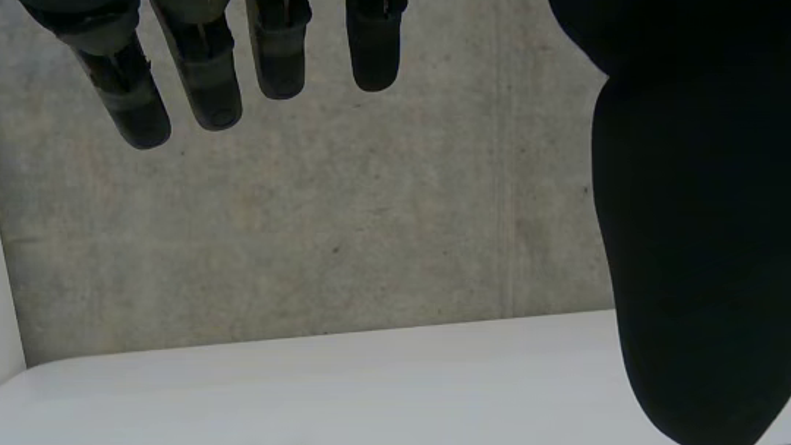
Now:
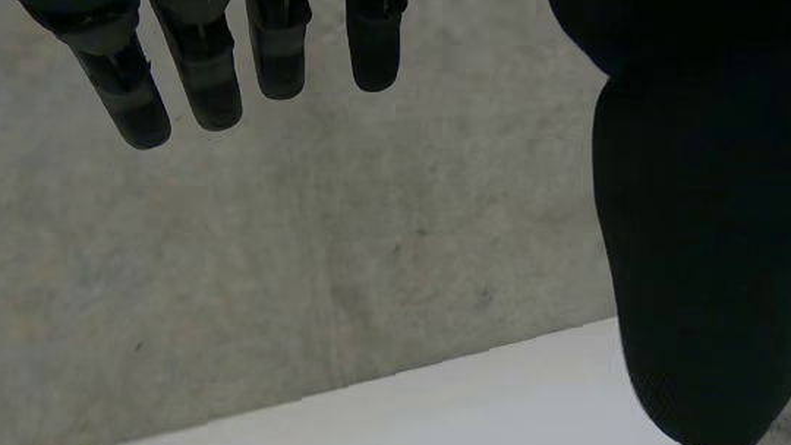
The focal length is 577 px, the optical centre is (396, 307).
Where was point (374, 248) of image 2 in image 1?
[563, 185]
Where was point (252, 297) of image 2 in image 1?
[442, 219]
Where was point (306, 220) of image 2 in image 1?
[503, 150]
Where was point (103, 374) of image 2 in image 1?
[304, 269]
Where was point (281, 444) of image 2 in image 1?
[460, 353]
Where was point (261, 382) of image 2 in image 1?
[438, 300]
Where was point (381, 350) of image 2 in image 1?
[554, 288]
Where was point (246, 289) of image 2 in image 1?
[437, 210]
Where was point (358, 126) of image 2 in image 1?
[566, 61]
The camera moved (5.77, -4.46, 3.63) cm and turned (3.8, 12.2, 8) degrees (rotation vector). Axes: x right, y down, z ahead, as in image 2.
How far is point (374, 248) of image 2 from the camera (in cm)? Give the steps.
Match in image 1: (563, 185)
Lens distortion: small
Corrected for the turn = (563, 185) rotated by (-3.8, -12.2, -8) degrees = (420, 215)
Shift in x = 420 - 374 = 46 px
Pixels from centre = 420 - 396 = 24 px
Depth = (focal length * move right - pixels from centre * move ahead) / shift = (577 * 5.77 - 24 * 3.63) / 46 = (3329.29 - 87.12) / 46 = 3242.17 / 46 = 70.5 cm
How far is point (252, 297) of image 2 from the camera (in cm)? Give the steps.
Match in image 1: (442, 219)
Lens distortion: small
Corrected for the turn = (442, 219) rotated by (-3.8, -12.2, -8) degrees = (309, 260)
Shift in x = 309 - 252 = 57 px
Pixels from centre = 309 - 396 = -87 px
Depth = (focal length * move right - pixels from centre * move ahead) / shift = (577 * 5.77 - (-87) * 3.63) / 57 = (3329.29 - (-315.81)) / 57 = 3645.1 / 57 = 63.9 cm
